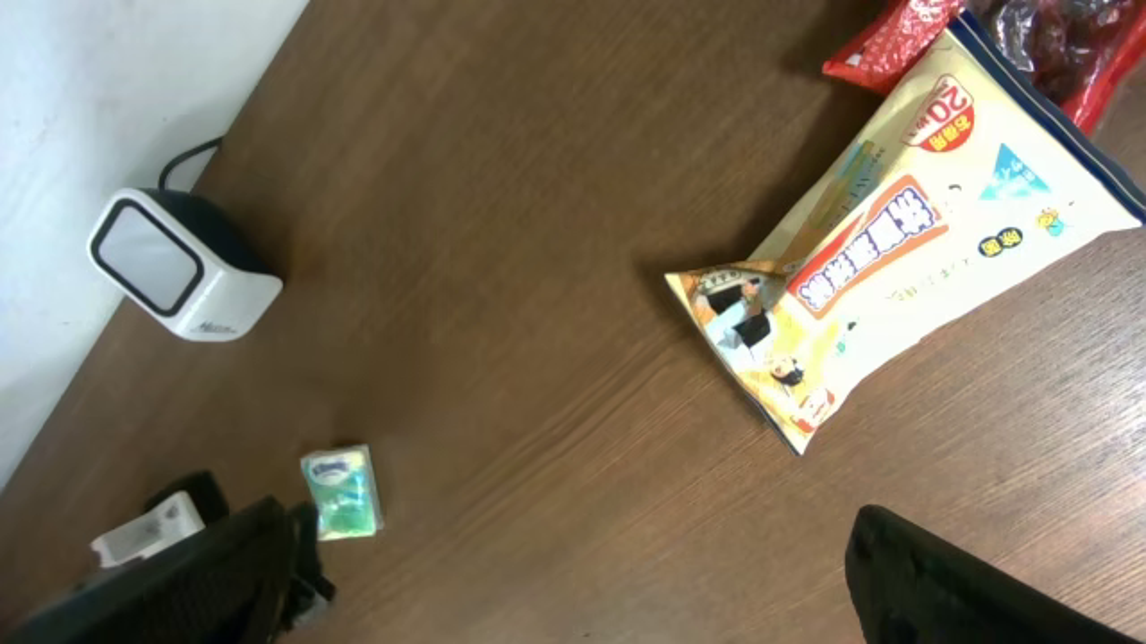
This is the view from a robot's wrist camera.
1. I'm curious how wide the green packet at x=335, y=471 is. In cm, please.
5.5
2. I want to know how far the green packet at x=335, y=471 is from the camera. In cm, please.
49.0
